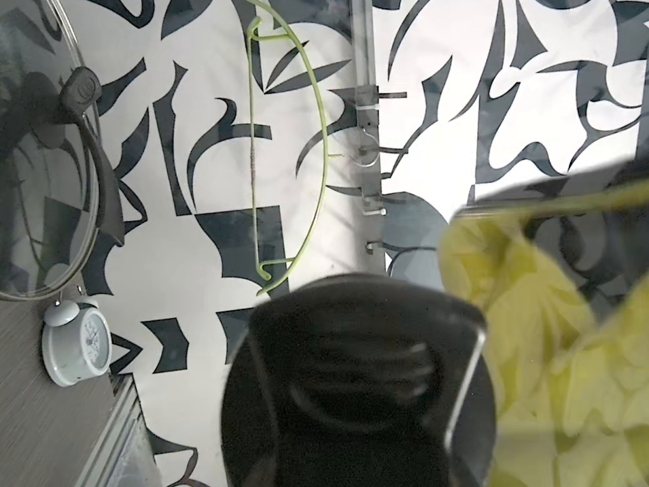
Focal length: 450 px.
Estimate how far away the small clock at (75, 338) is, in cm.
52.2
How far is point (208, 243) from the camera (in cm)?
73.0
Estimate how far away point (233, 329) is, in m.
0.778
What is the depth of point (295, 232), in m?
0.746
